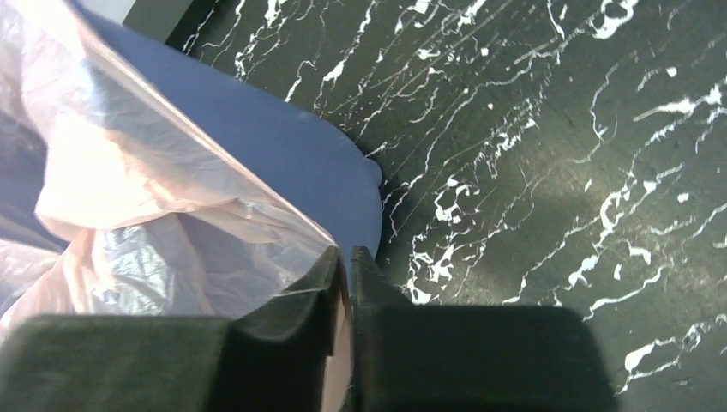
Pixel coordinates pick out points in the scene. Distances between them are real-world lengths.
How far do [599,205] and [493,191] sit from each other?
0.08 meters

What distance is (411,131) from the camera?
359 mm

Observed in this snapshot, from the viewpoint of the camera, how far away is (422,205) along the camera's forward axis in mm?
355

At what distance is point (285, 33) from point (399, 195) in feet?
0.78

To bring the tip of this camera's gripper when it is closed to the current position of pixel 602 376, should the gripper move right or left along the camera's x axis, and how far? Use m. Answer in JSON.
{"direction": "right", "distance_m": 0.028}

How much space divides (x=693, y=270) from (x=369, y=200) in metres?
0.24

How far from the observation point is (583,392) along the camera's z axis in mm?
29

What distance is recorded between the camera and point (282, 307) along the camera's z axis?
0.274 feet

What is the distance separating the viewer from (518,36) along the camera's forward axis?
313 mm

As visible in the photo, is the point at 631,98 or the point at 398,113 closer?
the point at 631,98

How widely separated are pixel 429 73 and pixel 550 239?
184mm

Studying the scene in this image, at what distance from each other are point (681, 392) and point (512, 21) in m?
0.31

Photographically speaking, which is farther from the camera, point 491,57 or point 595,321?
point 491,57

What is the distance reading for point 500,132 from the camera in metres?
0.32

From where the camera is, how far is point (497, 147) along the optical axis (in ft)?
1.06

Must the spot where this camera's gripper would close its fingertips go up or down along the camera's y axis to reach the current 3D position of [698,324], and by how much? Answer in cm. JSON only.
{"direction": "down", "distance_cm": 6.4}

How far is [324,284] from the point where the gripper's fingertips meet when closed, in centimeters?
4.8

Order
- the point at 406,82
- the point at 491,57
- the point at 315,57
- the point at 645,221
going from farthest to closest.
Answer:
the point at 315,57, the point at 406,82, the point at 491,57, the point at 645,221

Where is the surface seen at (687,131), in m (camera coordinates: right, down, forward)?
(0.230, -0.056, 0.261)

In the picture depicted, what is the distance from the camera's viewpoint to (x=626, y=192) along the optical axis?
27.9cm

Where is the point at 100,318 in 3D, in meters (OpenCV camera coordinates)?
(-0.023, 0.010, 0.033)

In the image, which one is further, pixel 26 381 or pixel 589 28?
pixel 589 28

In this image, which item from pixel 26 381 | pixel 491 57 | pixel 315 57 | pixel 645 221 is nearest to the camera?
pixel 26 381

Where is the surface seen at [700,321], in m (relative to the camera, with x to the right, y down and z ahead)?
(0.237, 0.079, 0.259)

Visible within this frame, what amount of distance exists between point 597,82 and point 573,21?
54 mm

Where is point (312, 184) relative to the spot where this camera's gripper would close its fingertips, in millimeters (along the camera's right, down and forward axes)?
(-28, -36, 110)

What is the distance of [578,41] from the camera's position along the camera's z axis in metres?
0.29
